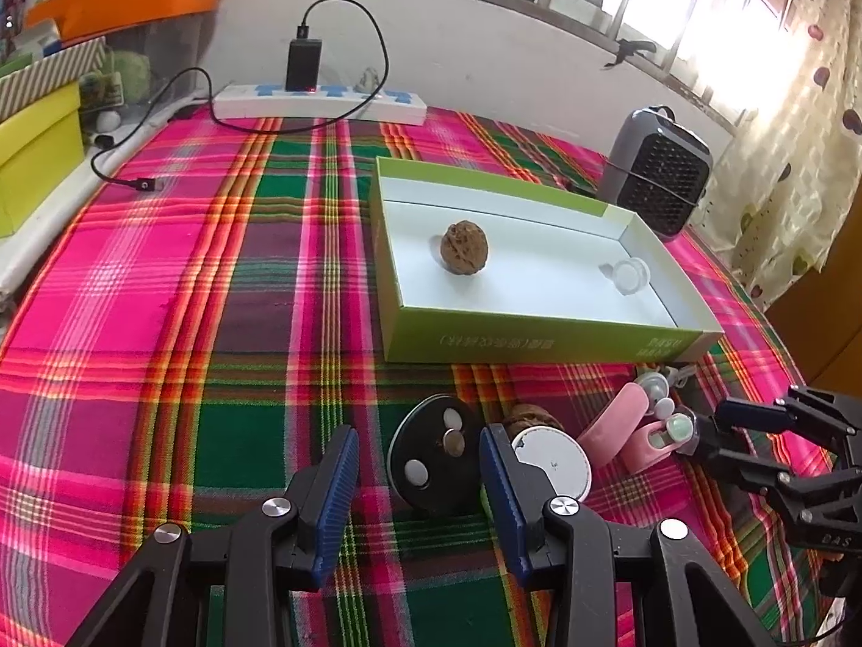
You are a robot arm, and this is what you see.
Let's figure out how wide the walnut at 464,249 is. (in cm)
Maybe 2.7 centimeters.
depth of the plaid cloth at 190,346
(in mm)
151 millimeters or so.
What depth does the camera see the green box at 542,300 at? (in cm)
Depth: 22.7 centimeters.
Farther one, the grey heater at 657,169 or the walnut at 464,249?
The grey heater is further.
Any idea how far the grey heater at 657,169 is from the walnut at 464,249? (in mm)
They're about 253 millimeters apart.
